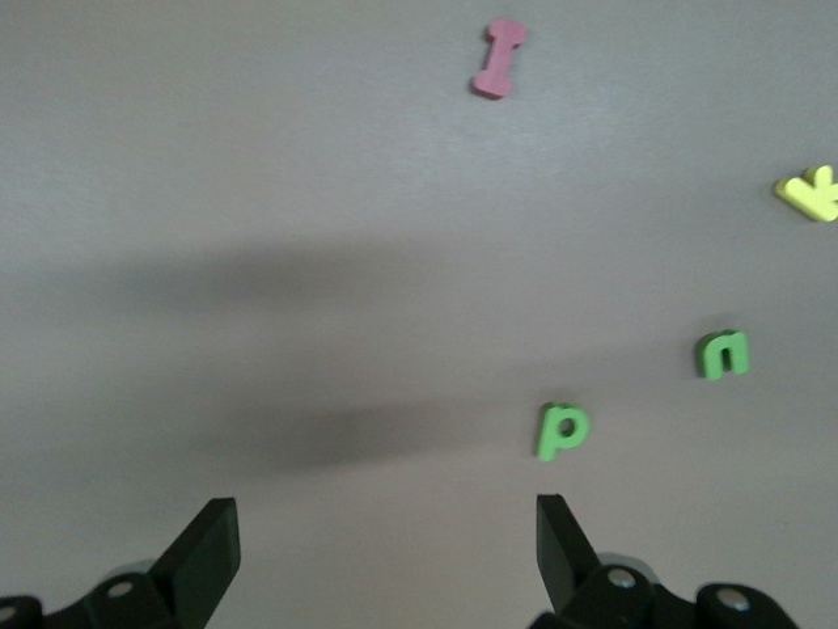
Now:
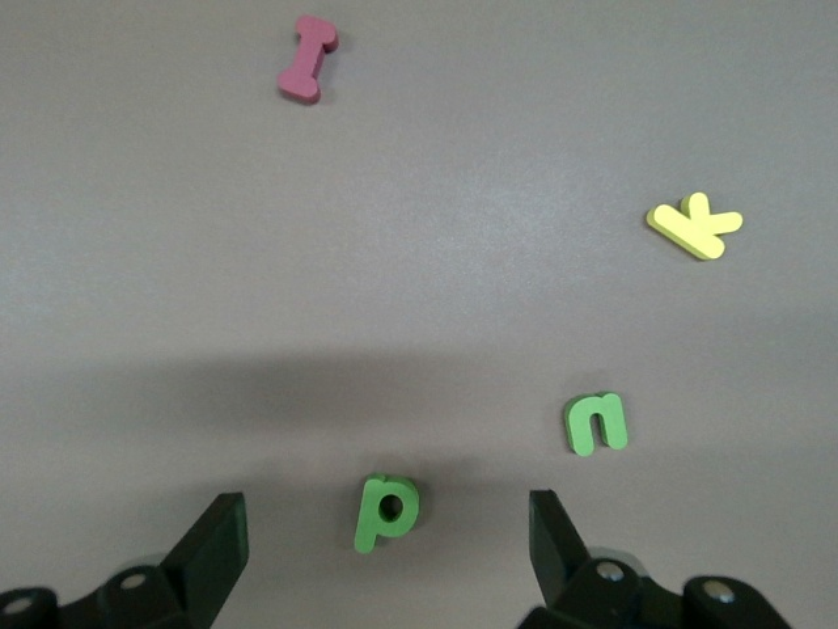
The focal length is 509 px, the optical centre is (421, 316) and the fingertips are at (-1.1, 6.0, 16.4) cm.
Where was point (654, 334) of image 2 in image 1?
[774, 283]
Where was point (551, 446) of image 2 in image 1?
[687, 372]
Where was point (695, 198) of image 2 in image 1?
[822, 171]
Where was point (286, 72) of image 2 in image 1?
[480, 72]
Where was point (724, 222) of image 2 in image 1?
out of view
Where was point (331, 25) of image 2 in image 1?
[522, 28]
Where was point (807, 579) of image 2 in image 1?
out of view
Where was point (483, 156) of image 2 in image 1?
[641, 140]
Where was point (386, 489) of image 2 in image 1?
[563, 414]
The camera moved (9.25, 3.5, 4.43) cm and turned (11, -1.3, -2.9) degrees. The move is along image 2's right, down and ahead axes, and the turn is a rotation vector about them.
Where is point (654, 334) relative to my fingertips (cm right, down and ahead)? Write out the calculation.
Match in image 1: (774, 283)
Lens distortion: small
Without the rotation = (774, 283) rotated by (-11, 1.3, 2.9) degrees = (794, 400)
Shift in x = 794 − 654 = 140 px
Pixels from centre = 794 − 421 = 373 px
Depth = (focal length × move right − pixels from centre × move ahead) / shift = (509 × 9.25 − 373 × 4.43) / 140 = (4708.25 − 1652.39) / 140 = 3055.86 / 140 = 21.8 cm
Right of the camera = (x − centre x) × depth / focal length = (654 − 421) × 21.8 / 509 = 10.0 cm
Down from the camera = (y − centre y) × depth / focal length = (334 − 316) × 21.8 / 509 = 0.8 cm
Offset = (right, down, depth) − fingertips = (10.0, 0.8, 21.8) − (-1.1, 6.0, 16.4) = (11.1, -5.2, 5.4) cm
Between the fingers? no
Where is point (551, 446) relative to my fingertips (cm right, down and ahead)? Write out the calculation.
Match in image 1: (687, 372)
Lens distortion: small
Without the rotation = (687, 372) rotated by (-11, 1.3, 2.9) degrees = (708, 490)
Shift in x = 708 − 551 = 157 px
Pixels from centre = 708 − 421 = 287 px
Depth = (focal length × move right − pixels from centre × move ahead) / shift = (509 × 9.25 − 287 × 4.43) / 157 = (4708.25 − 1271.41) / 157 = 3436.84 / 157 = 21.9 cm
Right of the camera = (x − centre x) × depth / focal length = (551 − 421) × 21.9 / 509 = 5.6 cm
Down from the camera = (y − centre y) × depth / focal length = (446 − 316) × 21.9 / 509 = 5.6 cm
Offset = (right, down, depth) − fingertips = (5.6, 5.6, 21.9) − (-1.1, 6.0, 16.4) = (6.7, -0.4, 5.5) cm
Between the fingers? no
